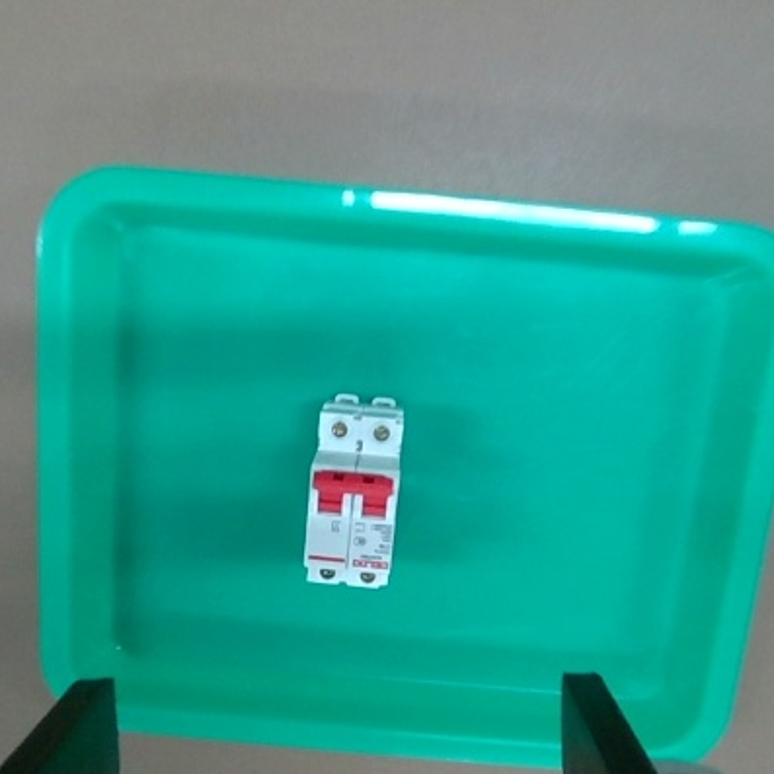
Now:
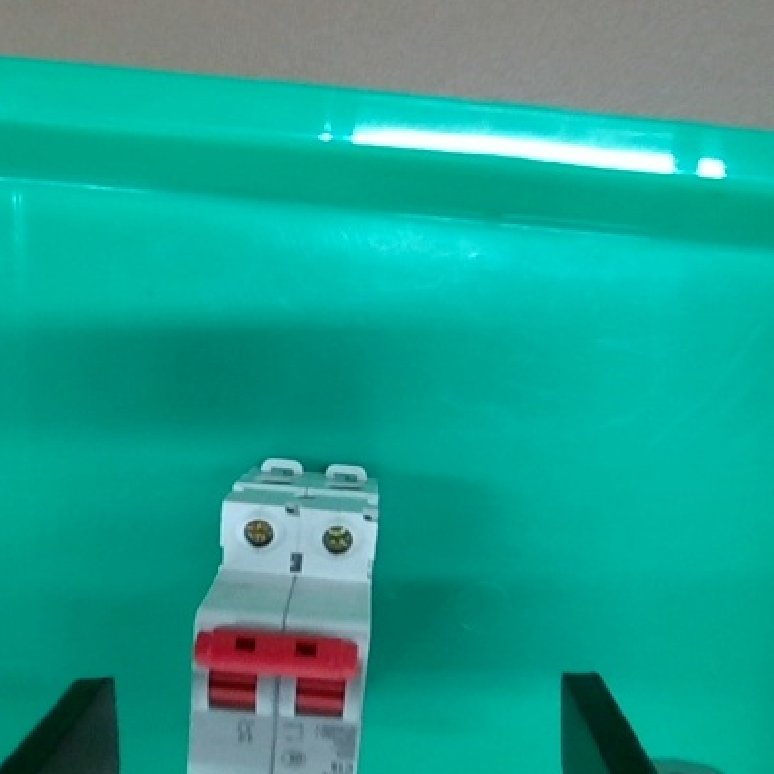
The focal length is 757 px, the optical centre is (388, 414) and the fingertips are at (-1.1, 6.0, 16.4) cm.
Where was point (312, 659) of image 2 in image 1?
[371, 485]
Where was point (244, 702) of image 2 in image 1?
[336, 510]
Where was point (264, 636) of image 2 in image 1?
[347, 474]
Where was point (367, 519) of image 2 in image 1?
[397, 423]
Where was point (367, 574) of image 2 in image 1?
[397, 452]
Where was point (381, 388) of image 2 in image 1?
[404, 353]
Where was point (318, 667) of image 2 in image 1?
[374, 489]
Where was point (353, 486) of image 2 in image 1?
[389, 408]
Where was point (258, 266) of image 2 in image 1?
[333, 282]
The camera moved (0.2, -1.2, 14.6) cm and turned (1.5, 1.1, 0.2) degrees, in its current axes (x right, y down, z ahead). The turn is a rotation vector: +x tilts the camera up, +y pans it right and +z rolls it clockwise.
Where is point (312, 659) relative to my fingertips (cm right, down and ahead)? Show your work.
Match in image 1: (371, 485)
Lens distortion: small
Without the rotation = (371, 485) rotated by (-1.5, -1.1, -0.2) degrees = (357, 505)
Shift in y = 505 - 659 = -154 px
Pixels from centre = 505 - 414 = 91 px
Depth = (focal length × move down - pixels from centre × move ahead) / shift = (757 × (-1.2) - 91 × 14.6) / (-154) = (-908.4 - 1328.6) / (-154) = -2237 / (-154) = 14.5 cm
Right of the camera = (x - centre x) × depth / focal length = (312 - 388) × 14.5 / 757 = -1.5 cm
Down from the camera = (y - centre y) × depth / focal length = (659 - 414) × 14.5 / 757 = 4.7 cm
From the fingertips = (right, down, depth) - fingertips = (-1.5, 4.7, 14.5) - (-1.1, 6.0, 16.4) = (-0.4, -1.3, -1.9) cm
If I closed now, would that point be between the fingertips? maybe
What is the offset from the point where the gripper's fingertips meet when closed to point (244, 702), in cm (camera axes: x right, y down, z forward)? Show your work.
Match in image 1: (336, 510)
Lens distortion: small
Without the rotation = (336, 510) rotated by (-1.5, -1.1, -0.2) degrees = (322, 531)
Shift in y = 531 - 702 = -171 px
Pixels from centre = 531 - 414 = 117 px
Depth = (focal length × move down - pixels from centre × move ahead) / shift = (757 × (-1.2) - 117 × 14.6) / (-171) = (-908.4 - 1708.2) / (-171) = -2616.6 / (-171) = 15.3 cm
Right of the camera = (x - centre x) × depth / focal length = (244 - 388) × 15.3 / 757 = -2.9 cm
Down from the camera = (y - centre y) × depth / focal length = (702 - 414) × 15.3 / 757 = 5.8 cm
From the fingertips = (right, down, depth) - fingertips = (-2.9, 5.8, 15.3) - (-1.1, 6.0, 16.4) = (-1.8, -0.2, -1.1) cm
If I closed now, would that point be between the fingertips? yes
